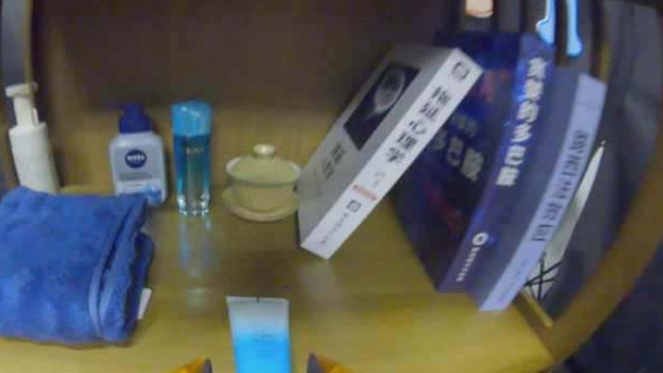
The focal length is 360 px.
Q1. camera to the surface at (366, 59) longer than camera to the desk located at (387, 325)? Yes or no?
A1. Yes

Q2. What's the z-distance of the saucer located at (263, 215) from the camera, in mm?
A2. Roughly 361 mm

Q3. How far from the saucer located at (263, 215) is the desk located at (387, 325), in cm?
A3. Roughly 18.0 cm

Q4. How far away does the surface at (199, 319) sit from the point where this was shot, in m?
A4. Roughly 0.229 m

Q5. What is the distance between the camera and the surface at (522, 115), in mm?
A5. Roughly 238 mm

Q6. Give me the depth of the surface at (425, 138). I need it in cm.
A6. Roughly 29.0 cm

